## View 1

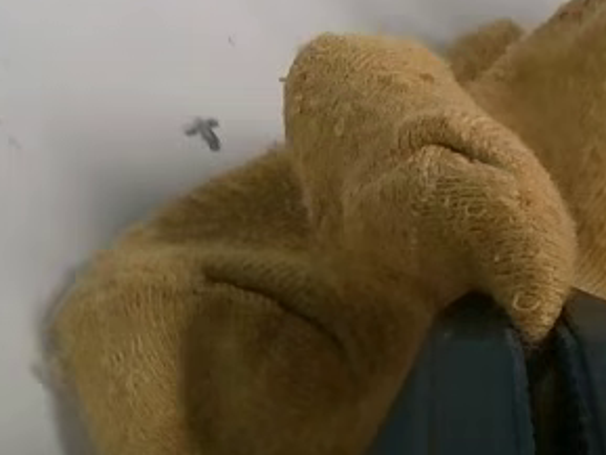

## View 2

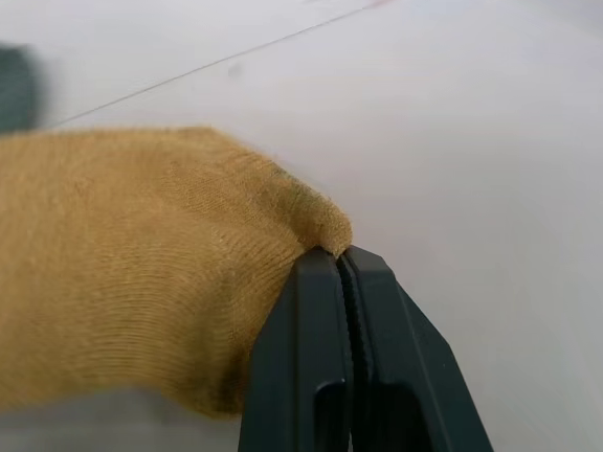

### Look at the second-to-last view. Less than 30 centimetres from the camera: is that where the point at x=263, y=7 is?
yes

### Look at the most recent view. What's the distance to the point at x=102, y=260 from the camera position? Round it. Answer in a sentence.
The camera sees the point at x=102, y=260 at a depth of 8 centimetres.

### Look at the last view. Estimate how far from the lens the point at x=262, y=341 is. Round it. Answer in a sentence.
From where the picture was taken, the point at x=262, y=341 is about 6 centimetres away.

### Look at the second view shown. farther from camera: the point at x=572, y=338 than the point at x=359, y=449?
yes

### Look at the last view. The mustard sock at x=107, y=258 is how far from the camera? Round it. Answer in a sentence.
From where the picture was taken, the mustard sock at x=107, y=258 is about 8 centimetres away.

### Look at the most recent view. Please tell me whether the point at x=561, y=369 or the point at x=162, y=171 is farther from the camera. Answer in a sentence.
Between the point at x=561, y=369 and the point at x=162, y=171, the greater distance from the camera belongs to the point at x=162, y=171.

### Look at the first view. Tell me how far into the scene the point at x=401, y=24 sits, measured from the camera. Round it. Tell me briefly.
The point at x=401, y=24 is at a depth of 20 centimetres.

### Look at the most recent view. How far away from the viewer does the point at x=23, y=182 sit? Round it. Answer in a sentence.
The estimated depth of the point at x=23, y=182 from the camera is 10 centimetres.

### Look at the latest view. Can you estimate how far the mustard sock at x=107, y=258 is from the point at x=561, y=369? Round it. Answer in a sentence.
From the point at x=561, y=369 to the mustard sock at x=107, y=258 it is 10 centimetres.

